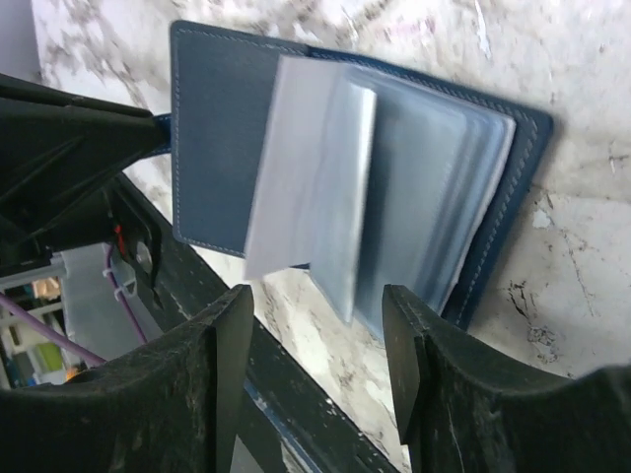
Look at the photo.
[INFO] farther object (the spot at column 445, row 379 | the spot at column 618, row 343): spot at column 618, row 343
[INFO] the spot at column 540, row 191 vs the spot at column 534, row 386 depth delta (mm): 69
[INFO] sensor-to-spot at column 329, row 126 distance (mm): 171
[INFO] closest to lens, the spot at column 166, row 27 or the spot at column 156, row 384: spot at column 156, row 384
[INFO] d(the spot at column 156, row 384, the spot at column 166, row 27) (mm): 282
